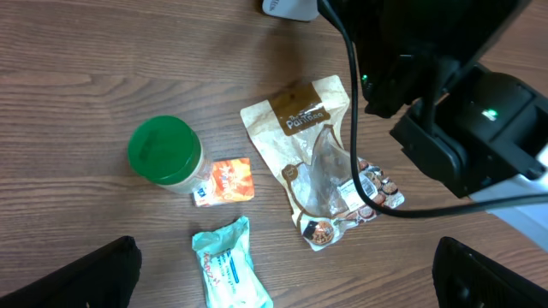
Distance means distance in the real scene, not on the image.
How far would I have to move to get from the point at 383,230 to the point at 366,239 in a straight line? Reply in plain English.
Close to 33 millimetres.
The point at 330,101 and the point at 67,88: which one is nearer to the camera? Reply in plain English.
The point at 67,88 is closer.
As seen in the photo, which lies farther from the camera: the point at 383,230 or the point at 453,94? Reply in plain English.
the point at 383,230
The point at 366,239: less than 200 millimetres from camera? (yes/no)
No
